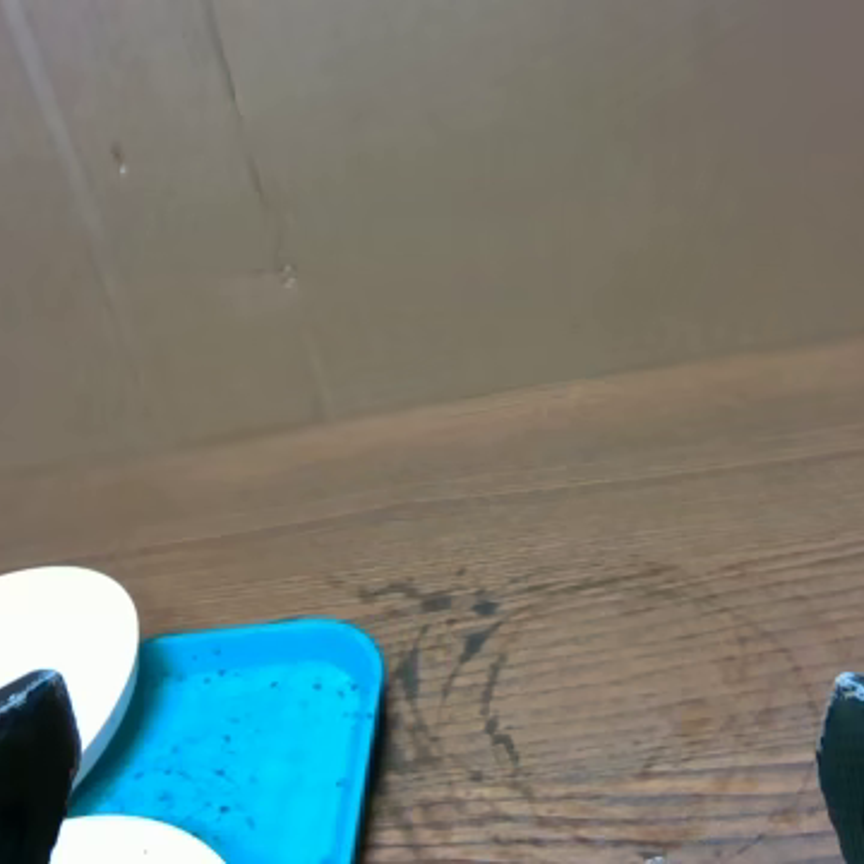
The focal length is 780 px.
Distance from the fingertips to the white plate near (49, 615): 39.4 centimetres.
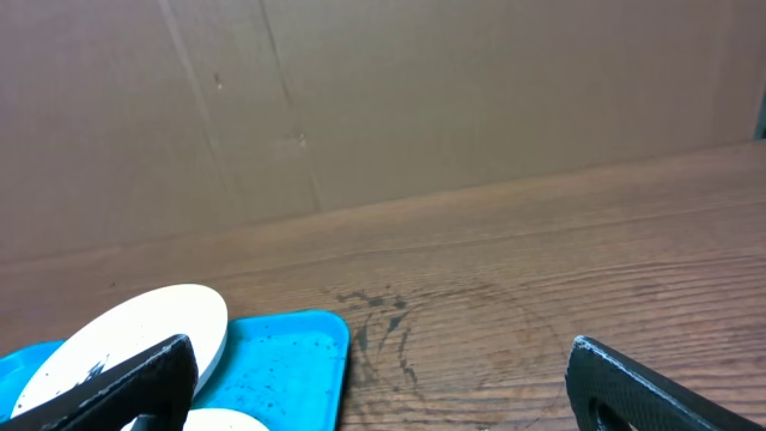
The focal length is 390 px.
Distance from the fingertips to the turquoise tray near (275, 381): 28.1 centimetres.
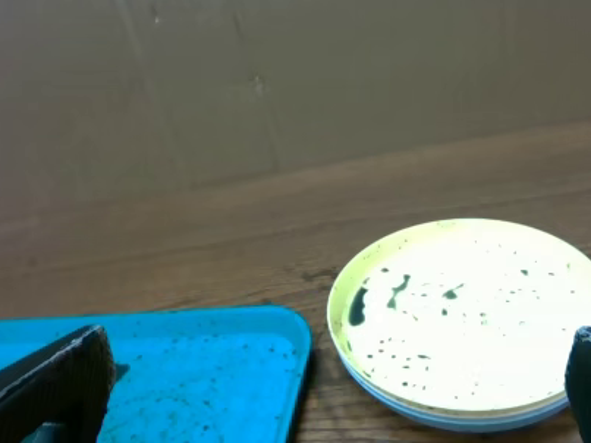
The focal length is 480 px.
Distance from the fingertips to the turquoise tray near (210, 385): 27.7 centimetres.
